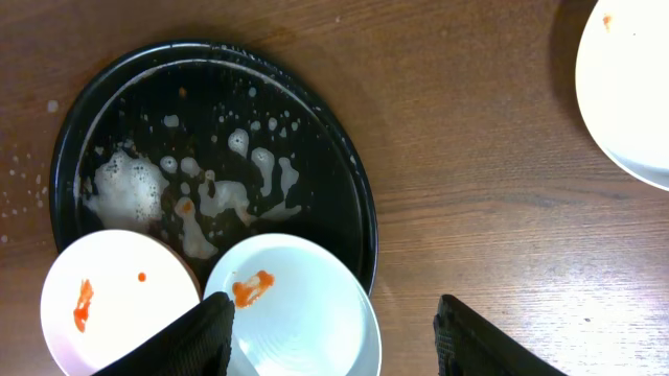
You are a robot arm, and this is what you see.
Question: What's the approach-axis offset to the white plate at <136, 306> from the fingertips in cm? Number only.
Answer: 21.8

Question: Checking alignment with the white plate at <136, 306>: does the arm go left or right?
Answer: left

